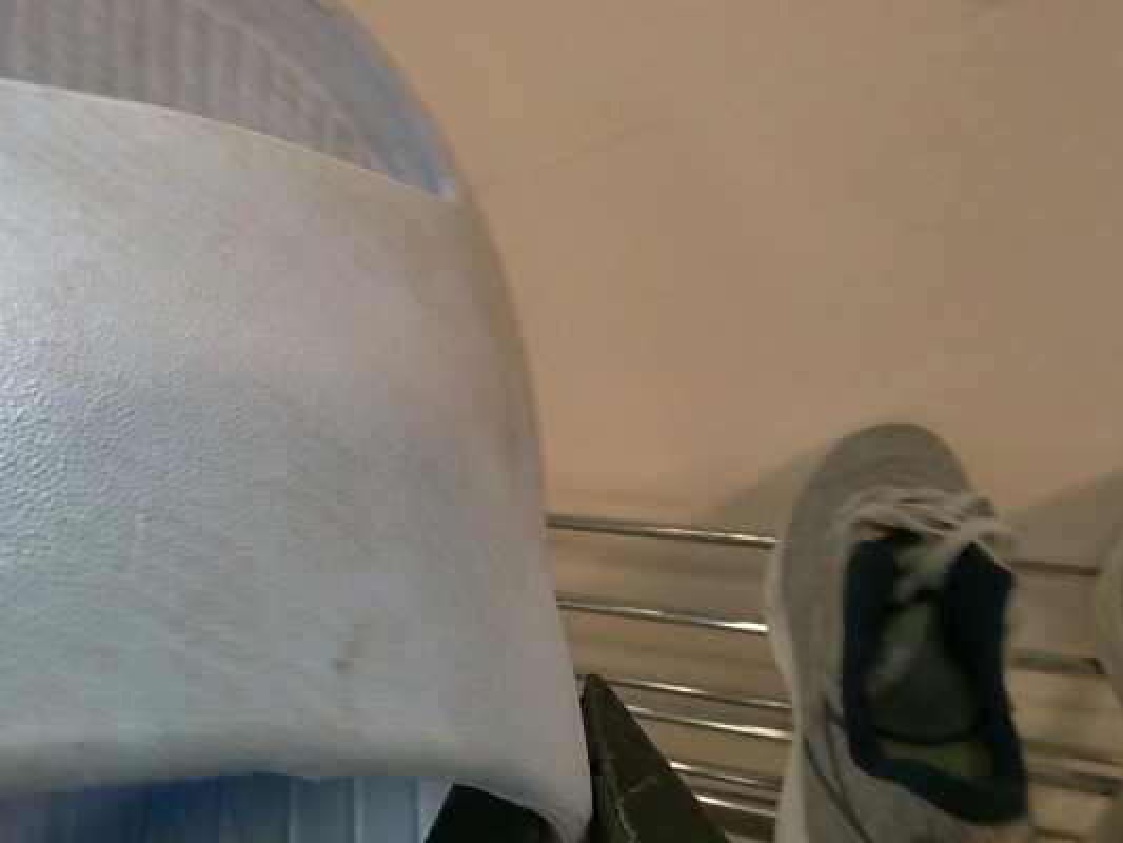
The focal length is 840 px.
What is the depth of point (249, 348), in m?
0.07
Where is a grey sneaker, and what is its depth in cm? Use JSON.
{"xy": [902, 833], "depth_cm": 24.3}
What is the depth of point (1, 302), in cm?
6.1
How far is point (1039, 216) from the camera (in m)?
0.33
